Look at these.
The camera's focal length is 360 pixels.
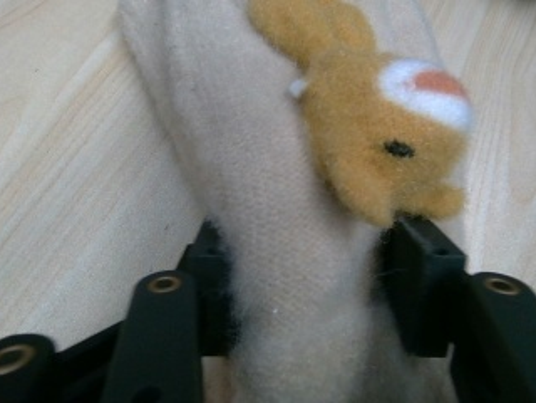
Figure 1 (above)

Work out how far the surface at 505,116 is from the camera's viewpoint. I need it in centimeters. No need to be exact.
Roughly 14 cm from the viewpoint.
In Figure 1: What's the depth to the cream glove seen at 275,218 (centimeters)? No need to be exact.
About 8 cm.
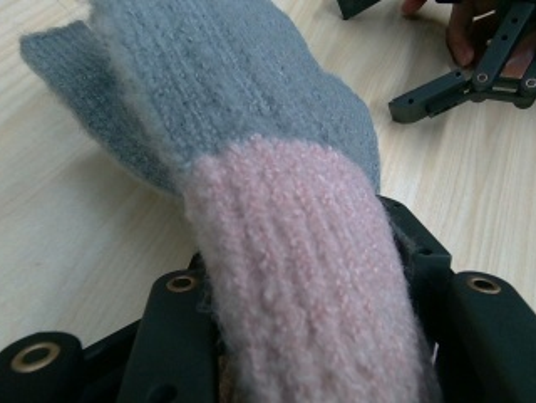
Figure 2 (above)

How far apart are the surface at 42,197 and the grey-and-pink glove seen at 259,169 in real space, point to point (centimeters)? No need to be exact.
They're about 11 cm apart.
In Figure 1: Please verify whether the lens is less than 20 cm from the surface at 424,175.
Yes.
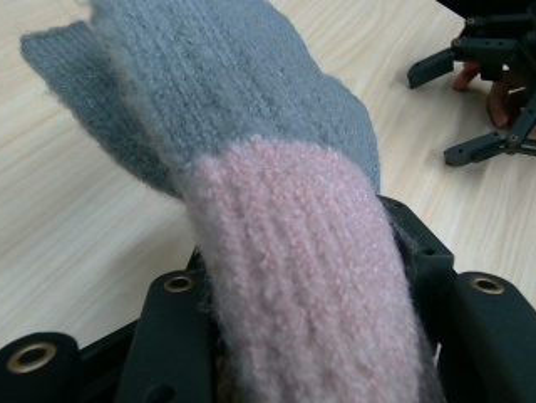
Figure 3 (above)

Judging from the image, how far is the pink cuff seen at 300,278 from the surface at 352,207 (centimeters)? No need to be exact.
Around 2 cm, point to point.
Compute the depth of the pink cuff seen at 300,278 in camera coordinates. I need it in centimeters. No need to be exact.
Approximately 6 cm.
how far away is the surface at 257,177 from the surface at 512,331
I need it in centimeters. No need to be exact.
That's roughly 5 cm.
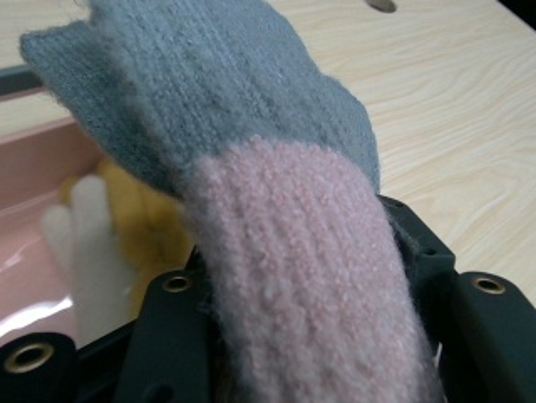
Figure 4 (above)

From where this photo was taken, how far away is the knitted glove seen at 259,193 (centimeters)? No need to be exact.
The depth is 7 cm.
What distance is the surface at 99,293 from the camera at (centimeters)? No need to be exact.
20 cm, roughly.
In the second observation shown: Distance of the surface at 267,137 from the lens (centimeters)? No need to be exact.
Approximately 8 cm.
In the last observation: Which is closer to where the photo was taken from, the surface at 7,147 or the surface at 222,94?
It's the surface at 222,94.
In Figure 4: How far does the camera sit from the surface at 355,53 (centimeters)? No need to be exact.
About 40 cm from the camera.
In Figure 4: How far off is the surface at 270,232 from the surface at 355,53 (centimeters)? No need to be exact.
About 38 cm.
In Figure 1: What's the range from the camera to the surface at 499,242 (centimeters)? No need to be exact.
Depth: 12 cm.
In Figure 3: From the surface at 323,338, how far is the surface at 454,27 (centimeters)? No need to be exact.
~46 cm
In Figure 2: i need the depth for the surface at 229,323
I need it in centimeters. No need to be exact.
I'd say 6 cm.
